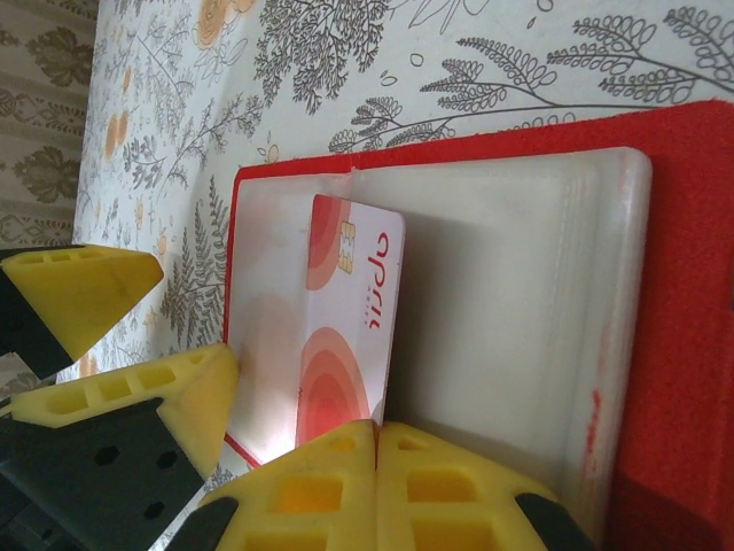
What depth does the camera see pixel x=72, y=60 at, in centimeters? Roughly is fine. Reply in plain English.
The z-distance from the camera to pixel x=72, y=60 is 54 cm.
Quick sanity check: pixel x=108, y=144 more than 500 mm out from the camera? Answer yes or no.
No.
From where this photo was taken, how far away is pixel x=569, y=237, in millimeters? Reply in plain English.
The z-distance from the camera to pixel x=569, y=237 is 71 mm.
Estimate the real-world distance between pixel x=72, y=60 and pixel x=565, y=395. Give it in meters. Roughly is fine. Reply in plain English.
In the real scene, pixel x=72, y=60 and pixel x=565, y=395 are separated by 0.67 m, point to point.
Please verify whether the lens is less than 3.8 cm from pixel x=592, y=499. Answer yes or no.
No.
